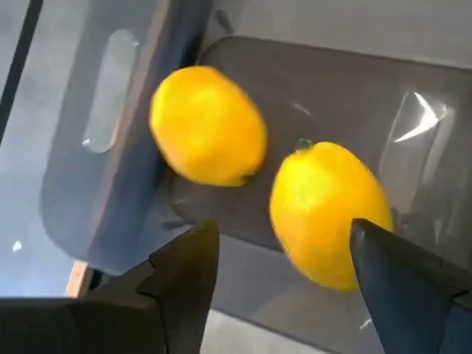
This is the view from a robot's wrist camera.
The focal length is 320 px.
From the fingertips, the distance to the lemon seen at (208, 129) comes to 6.4 cm.
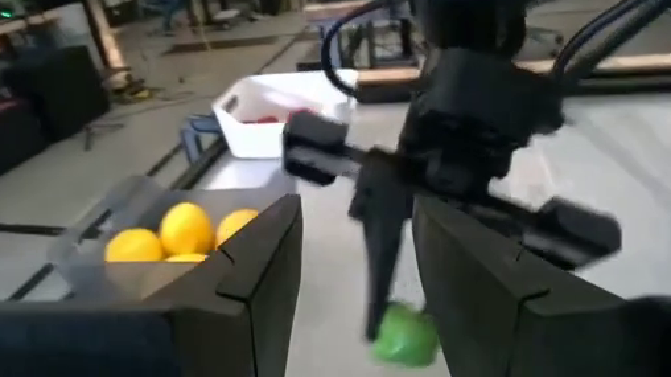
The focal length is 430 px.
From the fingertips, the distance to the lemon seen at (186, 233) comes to 33.4 cm.
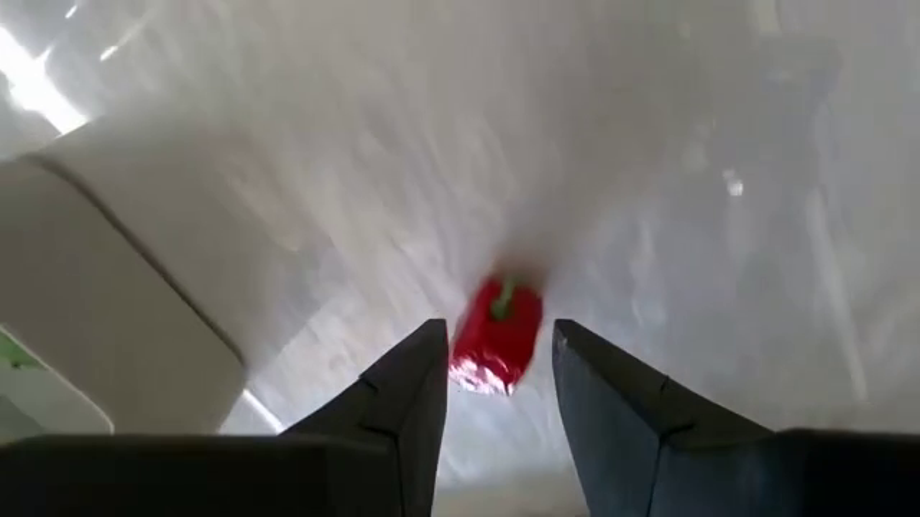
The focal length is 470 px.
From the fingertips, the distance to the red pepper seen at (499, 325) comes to 2.9 cm.
